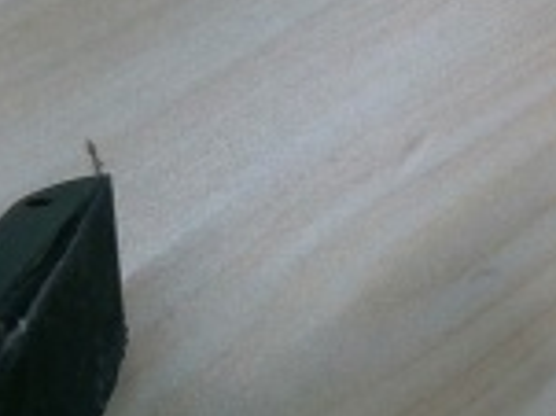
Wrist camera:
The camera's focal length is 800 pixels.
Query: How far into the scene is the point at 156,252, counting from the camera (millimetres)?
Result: Approx. 119 millimetres
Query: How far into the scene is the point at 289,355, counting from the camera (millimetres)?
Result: Approx. 115 millimetres
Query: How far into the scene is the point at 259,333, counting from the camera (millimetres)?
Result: Approx. 116 millimetres
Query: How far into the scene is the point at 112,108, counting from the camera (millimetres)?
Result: Approx. 126 millimetres
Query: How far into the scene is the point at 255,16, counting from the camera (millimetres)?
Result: Approx. 134 millimetres
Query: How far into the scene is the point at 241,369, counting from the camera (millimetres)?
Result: Approx. 114 millimetres
